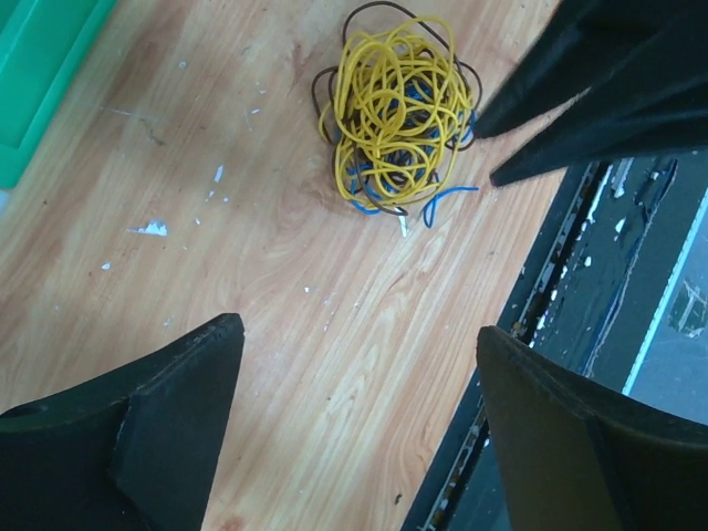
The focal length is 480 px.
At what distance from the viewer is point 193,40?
0.23 metres

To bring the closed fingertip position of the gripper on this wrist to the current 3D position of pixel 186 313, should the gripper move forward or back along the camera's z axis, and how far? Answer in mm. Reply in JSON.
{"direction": "forward", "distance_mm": 98}

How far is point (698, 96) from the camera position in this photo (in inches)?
4.81

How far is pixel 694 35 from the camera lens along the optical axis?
0.331 feet

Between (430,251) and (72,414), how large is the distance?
0.833ft

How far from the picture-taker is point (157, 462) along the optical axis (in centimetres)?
9.0

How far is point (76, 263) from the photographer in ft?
0.73

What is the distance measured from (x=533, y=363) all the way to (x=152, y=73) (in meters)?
0.22

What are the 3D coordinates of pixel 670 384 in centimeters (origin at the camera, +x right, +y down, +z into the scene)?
(29.0, 10.9, 42.8)

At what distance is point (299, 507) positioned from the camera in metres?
0.29

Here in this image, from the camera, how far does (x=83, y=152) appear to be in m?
0.22

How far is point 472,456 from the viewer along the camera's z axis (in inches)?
13.63

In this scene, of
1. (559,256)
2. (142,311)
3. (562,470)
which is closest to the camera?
(562,470)

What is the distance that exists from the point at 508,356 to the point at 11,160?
18.9cm

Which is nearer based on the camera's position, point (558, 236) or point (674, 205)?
point (558, 236)

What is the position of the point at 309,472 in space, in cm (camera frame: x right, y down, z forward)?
(-2.7, 12.5, 28.7)

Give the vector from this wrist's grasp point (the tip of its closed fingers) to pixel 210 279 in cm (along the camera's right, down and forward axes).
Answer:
(-7.6, -1.3, 10.1)

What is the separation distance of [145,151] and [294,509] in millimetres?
219

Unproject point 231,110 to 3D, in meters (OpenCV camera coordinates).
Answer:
(-0.063, -0.080, 0.246)

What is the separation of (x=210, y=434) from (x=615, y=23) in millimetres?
150

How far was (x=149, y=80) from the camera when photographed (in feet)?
0.75

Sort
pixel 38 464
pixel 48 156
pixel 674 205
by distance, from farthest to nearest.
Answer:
pixel 674 205, pixel 48 156, pixel 38 464

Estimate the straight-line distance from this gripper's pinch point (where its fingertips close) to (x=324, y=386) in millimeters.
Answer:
147

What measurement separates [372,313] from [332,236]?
0.06 m

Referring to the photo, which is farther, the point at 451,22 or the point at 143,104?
the point at 451,22

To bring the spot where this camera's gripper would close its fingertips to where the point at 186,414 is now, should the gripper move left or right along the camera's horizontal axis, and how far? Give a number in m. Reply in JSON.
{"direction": "left", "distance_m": 0.038}

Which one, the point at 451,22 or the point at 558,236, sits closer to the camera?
the point at 451,22
